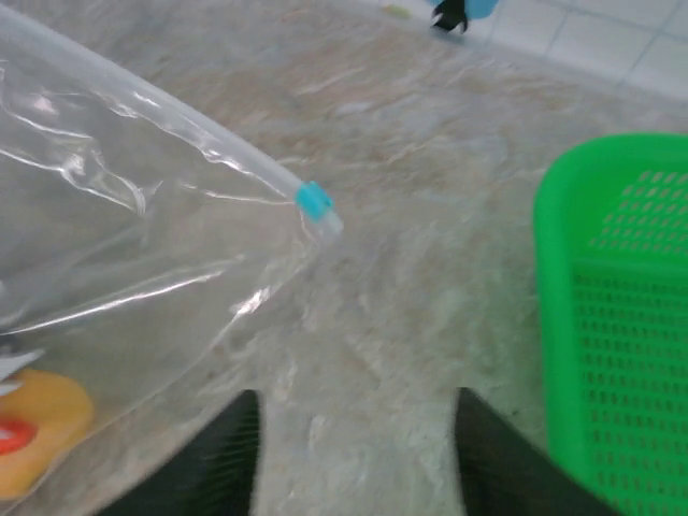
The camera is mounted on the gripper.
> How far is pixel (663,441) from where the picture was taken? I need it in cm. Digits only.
25.5
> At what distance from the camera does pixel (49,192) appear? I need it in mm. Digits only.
355
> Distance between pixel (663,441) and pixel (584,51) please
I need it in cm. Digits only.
35.4
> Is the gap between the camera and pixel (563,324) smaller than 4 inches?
No
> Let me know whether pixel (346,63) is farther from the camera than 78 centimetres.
No
